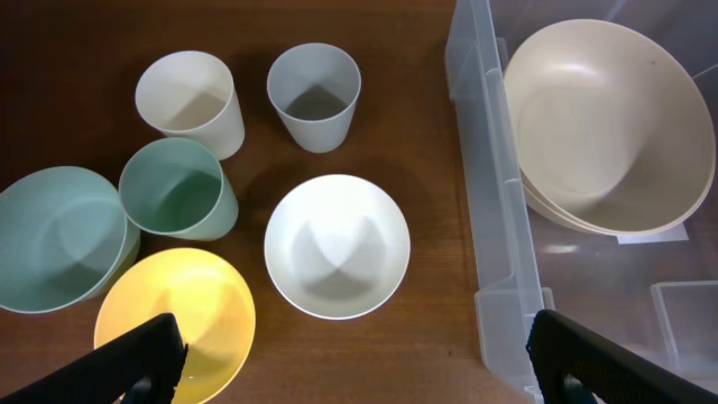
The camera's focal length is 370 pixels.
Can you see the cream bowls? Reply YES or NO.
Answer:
YES.
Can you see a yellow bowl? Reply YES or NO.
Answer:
YES.
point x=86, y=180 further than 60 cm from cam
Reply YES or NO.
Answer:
NO.
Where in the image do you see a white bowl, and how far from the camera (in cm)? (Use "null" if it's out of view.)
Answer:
x=336, y=245, 34 cm
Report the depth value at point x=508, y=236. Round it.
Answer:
~22 cm.
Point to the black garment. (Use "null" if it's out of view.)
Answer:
null
